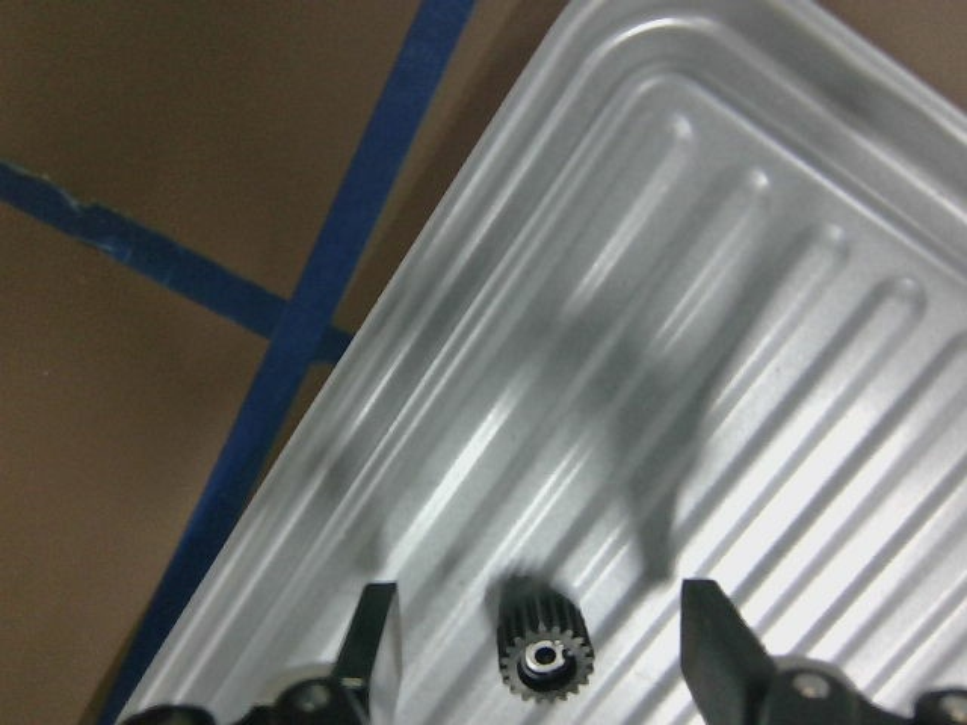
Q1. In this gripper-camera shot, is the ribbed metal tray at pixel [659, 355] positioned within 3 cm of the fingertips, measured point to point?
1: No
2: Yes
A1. 1

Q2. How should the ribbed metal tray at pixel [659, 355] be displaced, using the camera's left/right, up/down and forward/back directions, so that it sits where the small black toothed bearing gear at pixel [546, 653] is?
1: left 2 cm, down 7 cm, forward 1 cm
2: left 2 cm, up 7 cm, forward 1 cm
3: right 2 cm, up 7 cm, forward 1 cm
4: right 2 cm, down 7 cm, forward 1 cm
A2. 1

